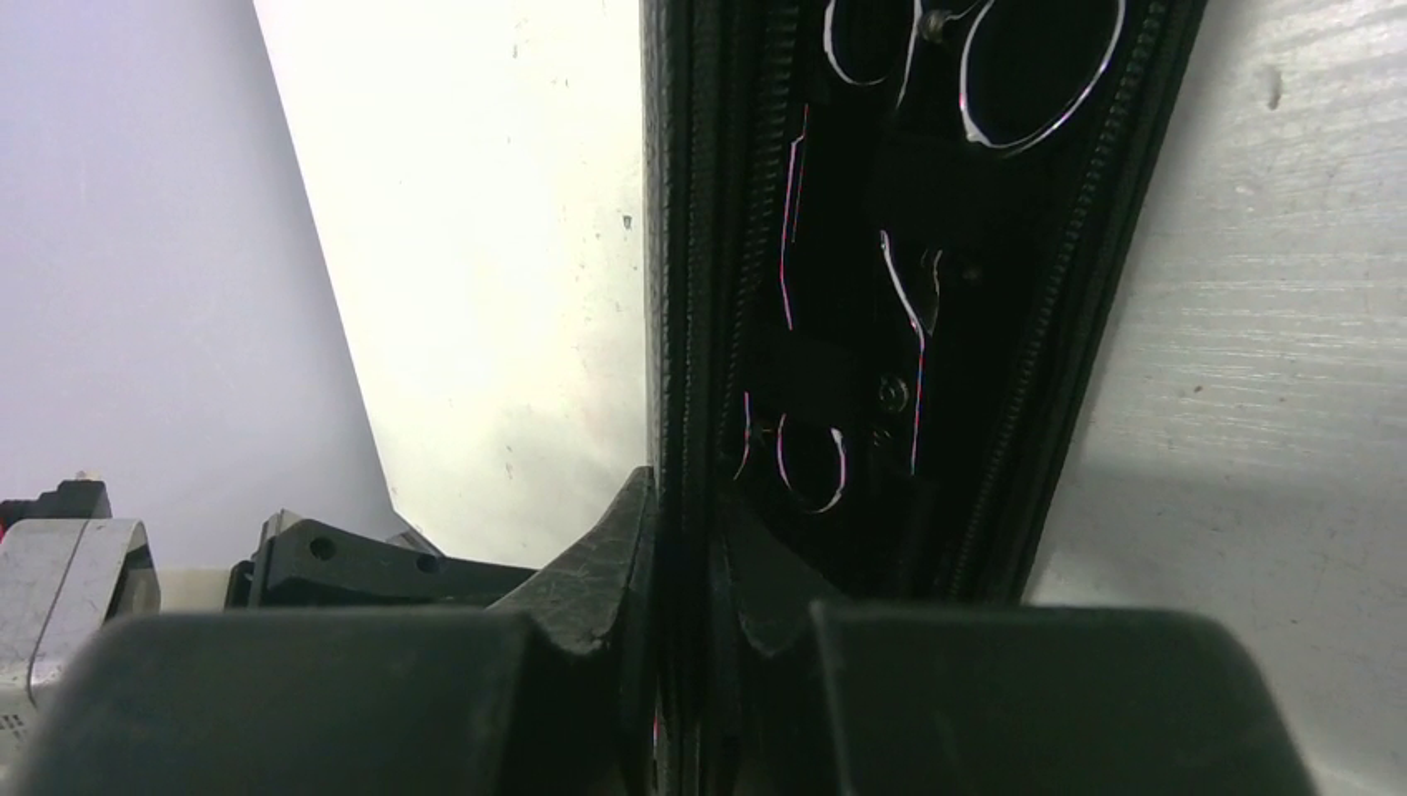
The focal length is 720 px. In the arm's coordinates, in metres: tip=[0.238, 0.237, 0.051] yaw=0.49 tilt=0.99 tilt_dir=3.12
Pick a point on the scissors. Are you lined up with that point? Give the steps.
Scissors: at (764, 435)
Where the gripper would land if lowered straight down: (770, 449)
Error right in the image: about -0.002 m
Error up in the image: about 0.003 m
Image right, in the arm's axes = (cos(yaw), sin(yaw)) = (cos(0.49), sin(0.49)) = (0.882, 0.471)
Image up, in the arm's axes = (-sin(yaw), cos(yaw)) = (-0.471, 0.882)
Move = error right * image right + error up * image up = -0.002 * (0.882, 0.471) + 0.003 * (-0.471, 0.882) = (-0.003, 0.002) m
New position = tip + move = (0.238, 0.237) + (-0.003, 0.002) = (0.235, 0.239) m
Length of the move = sqrt((-0.003)^2 + 0.002^2) = 0.004 m
Lined up (within 0.02 m)? 0.004 < 0.02, so yes
